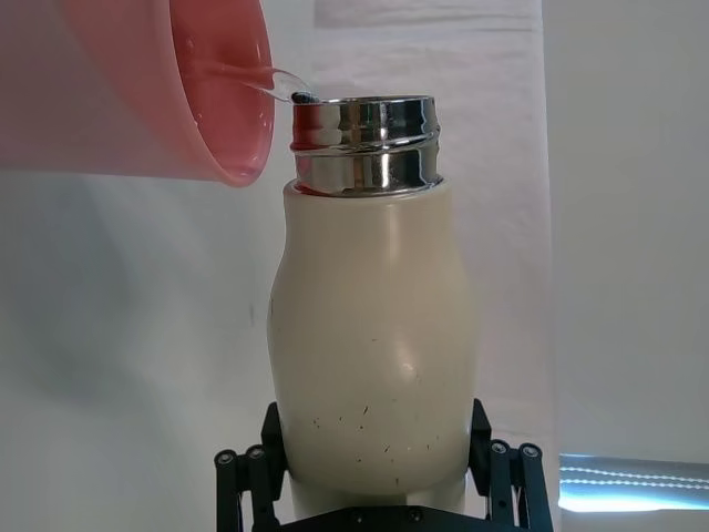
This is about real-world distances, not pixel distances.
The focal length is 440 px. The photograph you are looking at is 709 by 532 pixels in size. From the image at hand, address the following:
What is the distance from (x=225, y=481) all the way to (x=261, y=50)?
0.464ft

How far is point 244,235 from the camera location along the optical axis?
34.5 centimetres

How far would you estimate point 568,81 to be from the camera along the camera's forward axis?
61.7 centimetres

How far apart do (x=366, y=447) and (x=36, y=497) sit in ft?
0.410

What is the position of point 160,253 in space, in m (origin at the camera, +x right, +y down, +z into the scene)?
(-0.106, -0.011, 0.231)

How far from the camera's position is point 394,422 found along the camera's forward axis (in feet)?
0.398

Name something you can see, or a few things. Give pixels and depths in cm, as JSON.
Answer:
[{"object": "thermos", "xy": [376, 345], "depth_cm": 11.3}, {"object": "cup lid", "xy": [167, 90], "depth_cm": 9.4}]

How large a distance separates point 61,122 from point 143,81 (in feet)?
0.096

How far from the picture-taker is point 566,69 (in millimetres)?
617

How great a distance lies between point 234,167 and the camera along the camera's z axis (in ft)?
0.433

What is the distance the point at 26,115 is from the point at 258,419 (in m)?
0.312

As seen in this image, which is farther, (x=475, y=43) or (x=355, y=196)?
(x=475, y=43)

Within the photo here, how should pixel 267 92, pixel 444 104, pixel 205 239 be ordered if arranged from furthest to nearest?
pixel 444 104, pixel 205 239, pixel 267 92

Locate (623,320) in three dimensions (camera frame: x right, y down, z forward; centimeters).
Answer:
(38.6, 7.0, 63.2)

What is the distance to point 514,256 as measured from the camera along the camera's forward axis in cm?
55.7

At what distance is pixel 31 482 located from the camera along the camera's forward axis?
0.501 feet

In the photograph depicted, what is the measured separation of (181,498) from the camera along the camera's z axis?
249 millimetres

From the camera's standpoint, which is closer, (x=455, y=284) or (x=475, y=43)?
(x=455, y=284)
